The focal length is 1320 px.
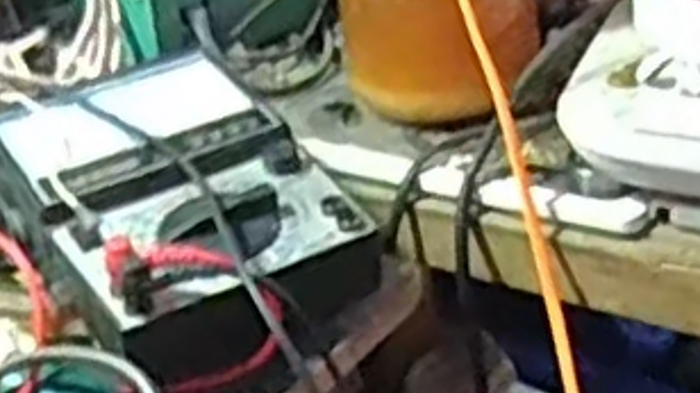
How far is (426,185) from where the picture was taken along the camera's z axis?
577 mm

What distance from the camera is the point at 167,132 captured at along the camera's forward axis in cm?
55.7

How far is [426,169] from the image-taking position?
58.1 centimetres

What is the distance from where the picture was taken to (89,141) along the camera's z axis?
56.3 centimetres

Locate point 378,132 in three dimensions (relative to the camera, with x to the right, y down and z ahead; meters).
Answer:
(0.013, -0.030, 0.626)

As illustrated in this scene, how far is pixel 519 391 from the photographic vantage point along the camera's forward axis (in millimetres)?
637

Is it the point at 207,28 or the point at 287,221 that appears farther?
the point at 207,28

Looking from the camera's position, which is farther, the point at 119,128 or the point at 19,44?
the point at 19,44

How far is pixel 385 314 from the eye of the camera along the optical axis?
53.3cm

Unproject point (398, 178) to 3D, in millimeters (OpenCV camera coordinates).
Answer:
(22, -8, 589)

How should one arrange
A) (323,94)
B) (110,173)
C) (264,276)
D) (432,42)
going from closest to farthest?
(264,276) → (110,173) → (432,42) → (323,94)

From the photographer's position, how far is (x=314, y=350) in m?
0.490

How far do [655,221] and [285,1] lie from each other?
0.260 metres

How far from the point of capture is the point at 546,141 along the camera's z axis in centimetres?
58.3

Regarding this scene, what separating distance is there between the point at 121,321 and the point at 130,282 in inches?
0.69

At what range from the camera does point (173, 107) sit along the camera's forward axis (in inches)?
22.51

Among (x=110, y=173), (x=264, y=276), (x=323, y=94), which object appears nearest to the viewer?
(x=264, y=276)

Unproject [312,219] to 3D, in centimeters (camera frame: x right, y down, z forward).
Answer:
(-1.4, 0.9, 51.9)

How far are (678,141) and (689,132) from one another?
0.013 meters

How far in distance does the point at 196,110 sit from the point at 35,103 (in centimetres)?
7.2

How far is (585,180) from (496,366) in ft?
0.426

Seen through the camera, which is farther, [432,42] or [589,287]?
[432,42]
